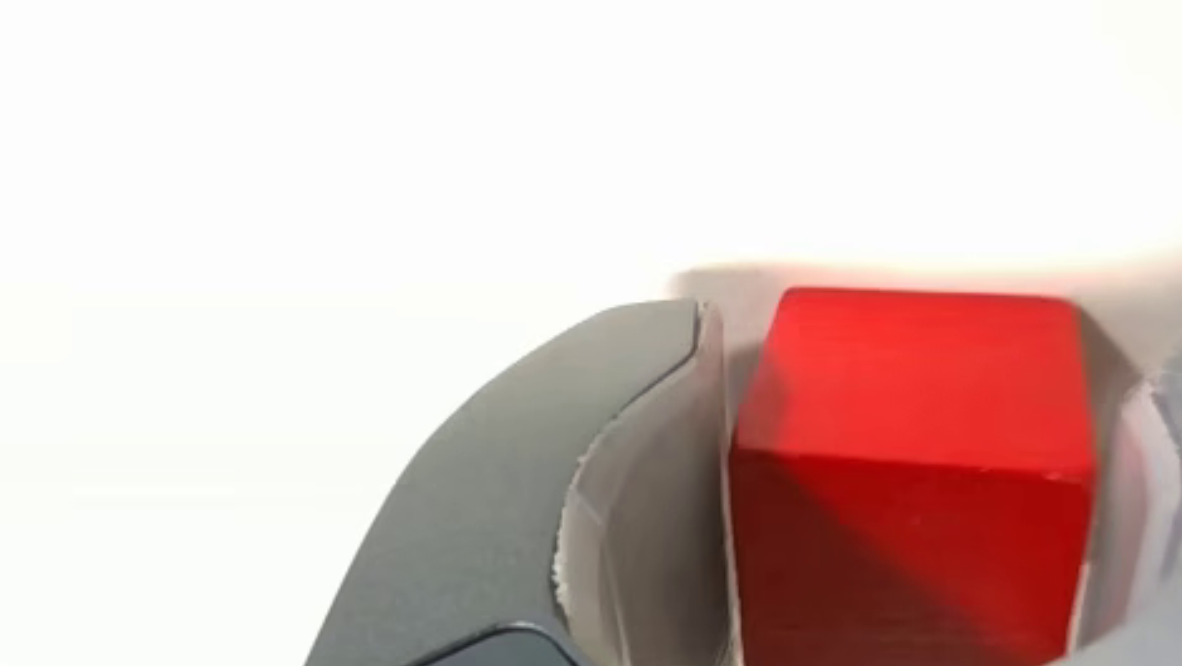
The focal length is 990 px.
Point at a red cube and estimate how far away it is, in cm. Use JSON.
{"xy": [911, 452], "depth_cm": 10.6}
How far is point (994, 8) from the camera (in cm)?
11.6
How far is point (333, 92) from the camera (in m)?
0.143
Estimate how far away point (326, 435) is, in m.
0.183
